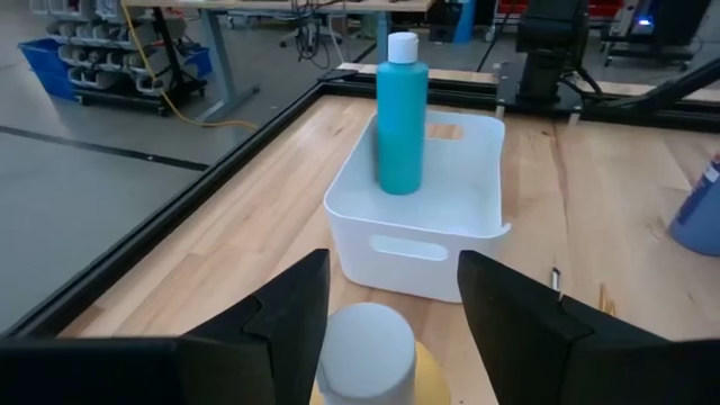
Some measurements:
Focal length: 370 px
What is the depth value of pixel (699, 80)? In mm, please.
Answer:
482mm
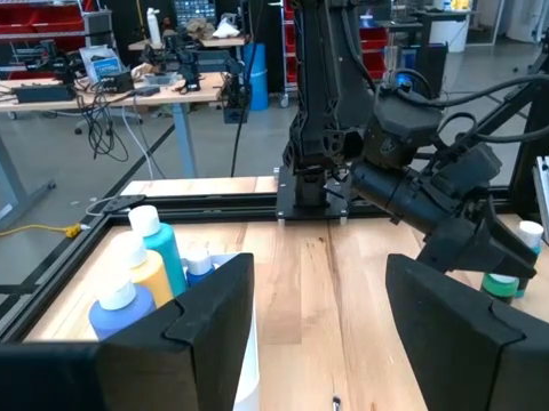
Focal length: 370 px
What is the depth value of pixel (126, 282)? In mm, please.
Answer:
301mm
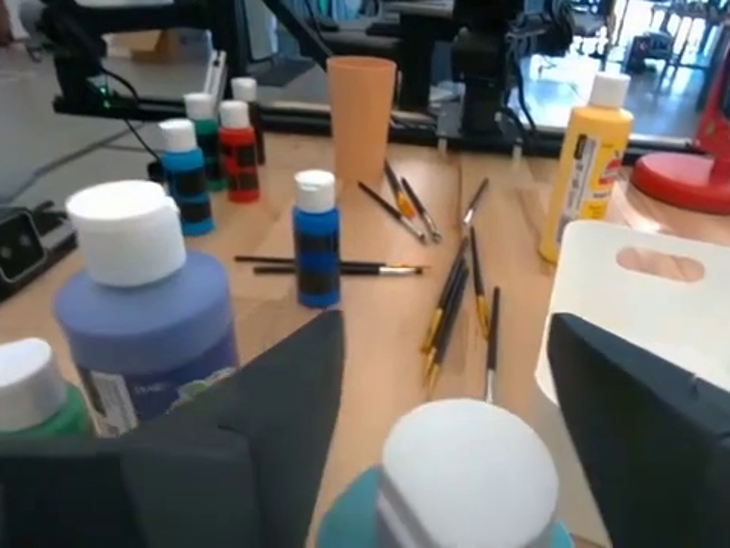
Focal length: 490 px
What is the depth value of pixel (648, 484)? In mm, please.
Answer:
67mm
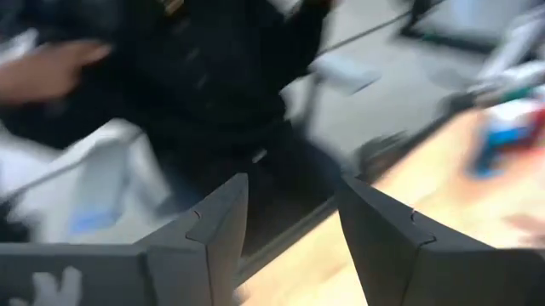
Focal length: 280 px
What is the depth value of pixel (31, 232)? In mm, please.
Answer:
396mm
